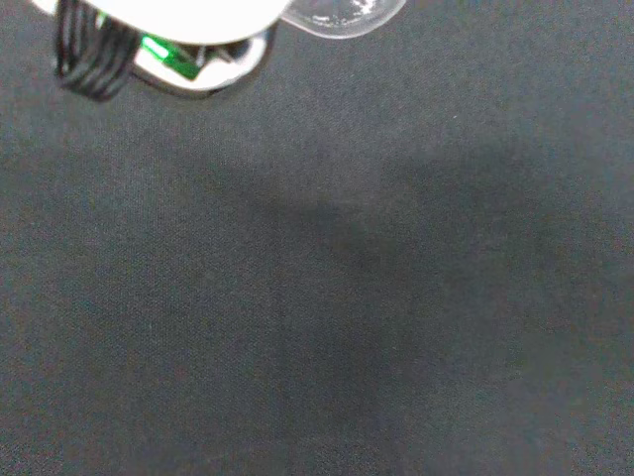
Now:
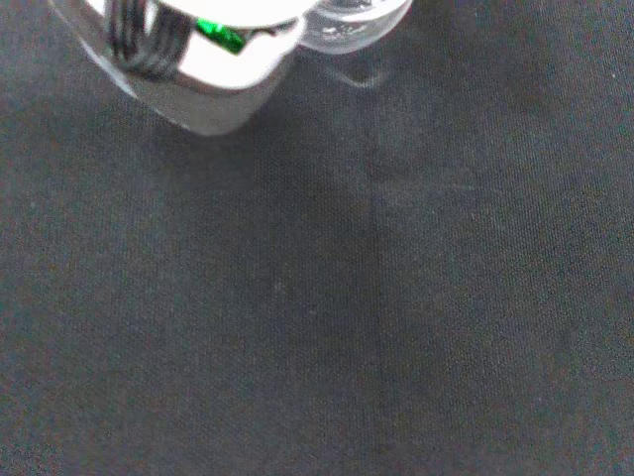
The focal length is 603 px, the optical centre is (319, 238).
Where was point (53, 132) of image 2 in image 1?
[45, 172]
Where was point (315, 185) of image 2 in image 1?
[236, 204]
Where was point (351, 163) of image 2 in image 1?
[262, 187]
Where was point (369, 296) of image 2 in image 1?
[276, 281]
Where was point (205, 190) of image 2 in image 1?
[156, 210]
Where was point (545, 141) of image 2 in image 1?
[405, 167]
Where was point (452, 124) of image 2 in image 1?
[337, 156]
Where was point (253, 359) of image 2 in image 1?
[192, 327]
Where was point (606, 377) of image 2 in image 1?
[445, 332]
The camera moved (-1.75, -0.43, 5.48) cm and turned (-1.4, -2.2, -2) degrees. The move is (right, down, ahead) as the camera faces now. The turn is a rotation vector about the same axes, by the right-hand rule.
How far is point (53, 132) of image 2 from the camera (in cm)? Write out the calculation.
Same point in image 1: (45, 172)
Lens distortion: small
Without the rotation = (45, 172) rotated by (1.4, 2.2, 2) degrees = (74, 149)
Parallax in x = 74 - 53 = 21 px
Pixels from centre = 74 - 319 = -245 px
Depth = (focal length * move right - pixels from centre * move ahead) / parallax = (603 * (-1.75) - (-245) * 5.48) / 21 = (-1055.25 - (-1342.6)) / 21 = 287.35 / 21 = 13.7 cm
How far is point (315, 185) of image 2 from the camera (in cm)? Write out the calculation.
Same point in image 1: (236, 204)
Lens distortion: small
Without the rotation = (236, 204) rotated by (1.4, 2.2, 2) degrees = (261, 187)
Parallax in x = 261 - 315 = -54 px
Pixels from centre = 261 - 319 = -58 px
Depth = (focal length * move right - pixels from centre * move ahead) / parallax = (603 * (-1.75) - (-58) * 5.48) / (-54) = (-1055.25 - (-317.84)) / (-54) = -737.41 / (-54) = 13.7 cm
